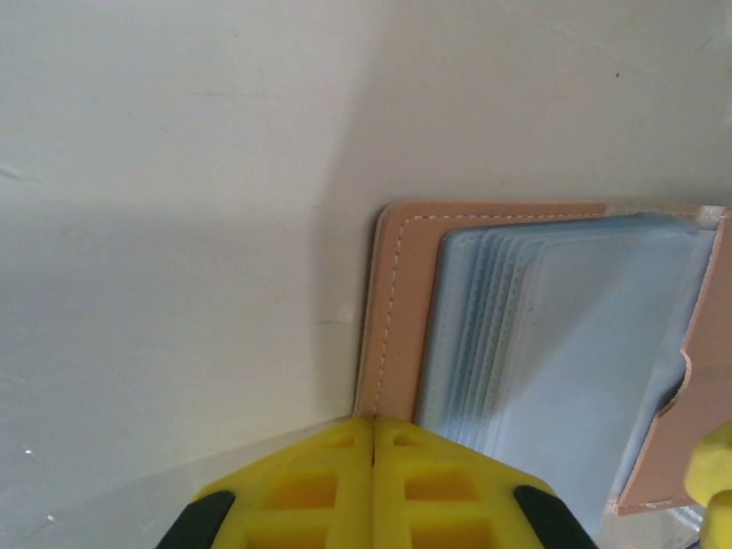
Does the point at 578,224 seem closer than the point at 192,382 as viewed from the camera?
No

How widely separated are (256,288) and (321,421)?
0.032 m

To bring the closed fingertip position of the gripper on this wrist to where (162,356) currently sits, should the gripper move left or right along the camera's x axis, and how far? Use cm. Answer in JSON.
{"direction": "left", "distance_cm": 3.3}

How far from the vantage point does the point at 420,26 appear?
7.0 centimetres

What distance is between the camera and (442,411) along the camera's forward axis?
0.304 feet

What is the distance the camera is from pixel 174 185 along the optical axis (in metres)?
0.061

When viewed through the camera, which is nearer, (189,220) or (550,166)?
(189,220)

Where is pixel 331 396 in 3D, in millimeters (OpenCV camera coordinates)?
(-7, 24, 87)

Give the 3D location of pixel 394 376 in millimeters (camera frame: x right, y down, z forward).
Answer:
(5, 20, 88)

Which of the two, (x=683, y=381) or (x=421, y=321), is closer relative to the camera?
(x=421, y=321)

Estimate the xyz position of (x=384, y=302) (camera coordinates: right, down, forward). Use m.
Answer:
(0.003, 0.005, 0.083)

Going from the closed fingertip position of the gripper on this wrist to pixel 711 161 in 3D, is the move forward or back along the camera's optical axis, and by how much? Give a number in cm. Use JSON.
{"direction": "forward", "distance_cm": 2.9}

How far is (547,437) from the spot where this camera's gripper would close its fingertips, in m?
0.045

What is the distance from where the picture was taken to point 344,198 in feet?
0.242

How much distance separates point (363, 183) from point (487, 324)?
3.7 centimetres

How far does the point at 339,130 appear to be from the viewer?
0.069 metres

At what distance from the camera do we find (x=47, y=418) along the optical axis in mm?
64

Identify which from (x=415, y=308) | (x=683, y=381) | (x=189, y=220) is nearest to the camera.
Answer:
(x=189, y=220)

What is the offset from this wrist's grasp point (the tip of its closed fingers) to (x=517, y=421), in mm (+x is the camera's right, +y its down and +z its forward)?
(32, -2, 7)

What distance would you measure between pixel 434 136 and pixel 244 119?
0.033 m

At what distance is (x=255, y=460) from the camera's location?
0.083m

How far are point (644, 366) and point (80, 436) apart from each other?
127 millimetres

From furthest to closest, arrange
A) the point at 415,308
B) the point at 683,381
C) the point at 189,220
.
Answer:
the point at 683,381
the point at 415,308
the point at 189,220

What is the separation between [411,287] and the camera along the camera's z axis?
0.272 feet

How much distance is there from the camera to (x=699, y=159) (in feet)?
0.392
